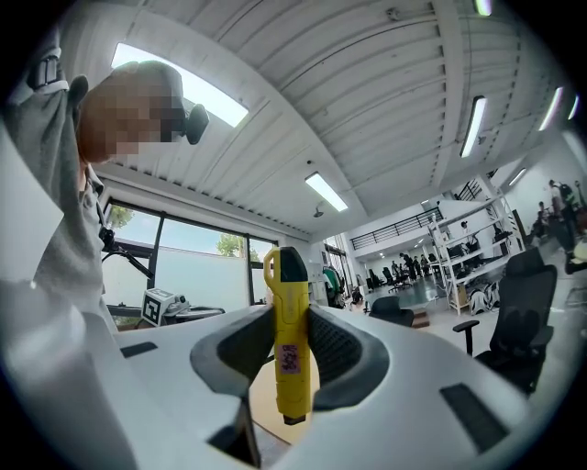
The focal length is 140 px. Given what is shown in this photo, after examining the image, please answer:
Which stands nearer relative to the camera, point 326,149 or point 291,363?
point 291,363

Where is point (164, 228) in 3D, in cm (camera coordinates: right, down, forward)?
(-205.6, -14.4, 175.6)

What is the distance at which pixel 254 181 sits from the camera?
203.9 cm

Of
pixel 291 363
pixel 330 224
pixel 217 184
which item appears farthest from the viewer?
pixel 330 224

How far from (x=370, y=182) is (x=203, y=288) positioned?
3556 millimetres

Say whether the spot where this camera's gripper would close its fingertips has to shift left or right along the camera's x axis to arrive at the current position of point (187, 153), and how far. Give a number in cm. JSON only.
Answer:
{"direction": "left", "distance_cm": 130.9}

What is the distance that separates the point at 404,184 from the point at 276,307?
361.3cm

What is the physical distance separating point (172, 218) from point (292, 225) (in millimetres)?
2683

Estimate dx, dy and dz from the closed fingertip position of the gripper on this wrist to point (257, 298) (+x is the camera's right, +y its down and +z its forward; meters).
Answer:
(-0.722, 1.212, 2.554)

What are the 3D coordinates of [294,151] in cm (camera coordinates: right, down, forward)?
(2.6, -112.3, 164.1)

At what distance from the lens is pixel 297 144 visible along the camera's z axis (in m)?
1.553

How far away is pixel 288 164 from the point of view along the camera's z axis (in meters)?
1.839

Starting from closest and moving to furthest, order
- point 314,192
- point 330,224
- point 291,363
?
point 291,363, point 314,192, point 330,224

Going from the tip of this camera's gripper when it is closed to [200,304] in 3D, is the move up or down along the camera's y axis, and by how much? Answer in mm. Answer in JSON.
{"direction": "down", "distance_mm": 1022}

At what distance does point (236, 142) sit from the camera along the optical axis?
4.559 feet

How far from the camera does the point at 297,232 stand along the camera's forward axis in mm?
3949

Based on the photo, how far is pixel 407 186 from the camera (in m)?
2.529

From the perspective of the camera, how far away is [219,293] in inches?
85.45

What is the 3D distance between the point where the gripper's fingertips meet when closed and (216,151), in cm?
196.4

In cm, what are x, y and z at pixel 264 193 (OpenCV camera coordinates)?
(-49.5, -76.7, 233.9)

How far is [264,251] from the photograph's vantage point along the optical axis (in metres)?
3.343

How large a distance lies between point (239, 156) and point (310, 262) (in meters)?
2.633

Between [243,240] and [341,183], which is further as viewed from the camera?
[243,240]

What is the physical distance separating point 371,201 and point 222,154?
3199 millimetres

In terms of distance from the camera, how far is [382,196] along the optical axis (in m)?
2.876

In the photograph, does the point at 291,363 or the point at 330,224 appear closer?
the point at 291,363

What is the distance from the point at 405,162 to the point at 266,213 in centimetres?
290.5
